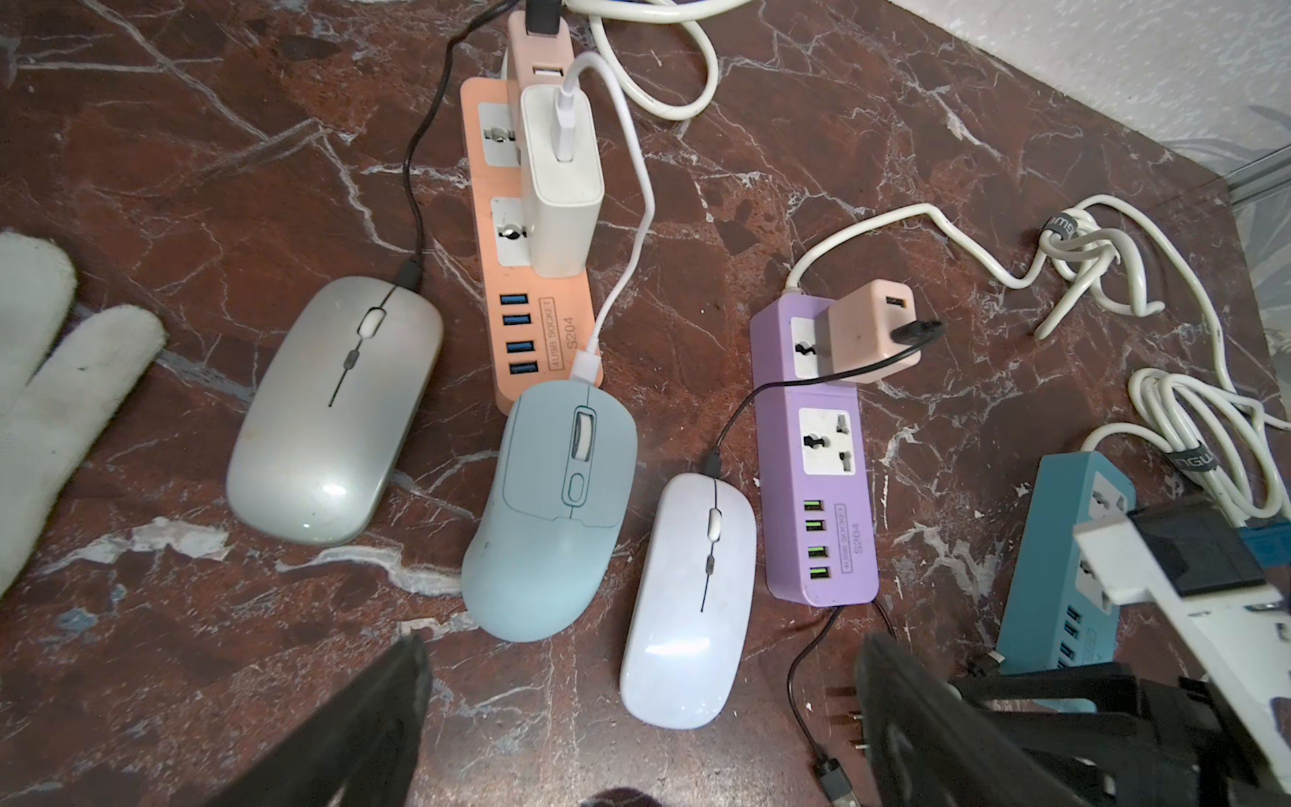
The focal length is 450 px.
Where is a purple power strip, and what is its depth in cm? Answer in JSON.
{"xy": [795, 489], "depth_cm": 23.6}
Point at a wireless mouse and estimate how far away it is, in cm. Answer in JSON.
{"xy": [338, 393], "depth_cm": 18.5}
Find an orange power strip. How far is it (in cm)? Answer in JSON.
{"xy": [540, 309], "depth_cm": 21.4}
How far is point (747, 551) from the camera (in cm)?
22.9
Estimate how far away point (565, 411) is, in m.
0.19
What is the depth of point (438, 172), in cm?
24.4
